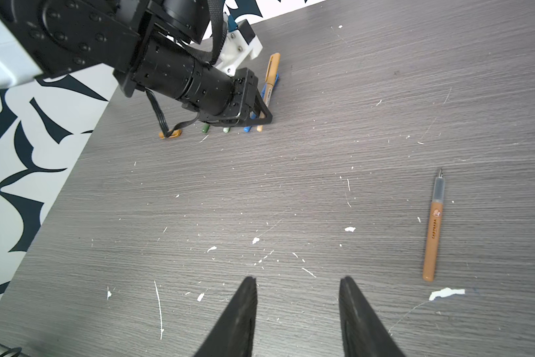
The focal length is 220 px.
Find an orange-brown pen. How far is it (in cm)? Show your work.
Pixel: (438, 189)
Opposite edges: (427, 280), (441, 169)
Size in pixels = √((441 − 427)² + (280 − 169)²) = 112 px
Physical size ≈ 12.4 cm
Depth = focal length × physical size / size in pixels = 220 × 12.4 / 112 = 24.4 cm
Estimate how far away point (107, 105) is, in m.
0.680
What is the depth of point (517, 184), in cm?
24.8
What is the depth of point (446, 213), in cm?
25.9
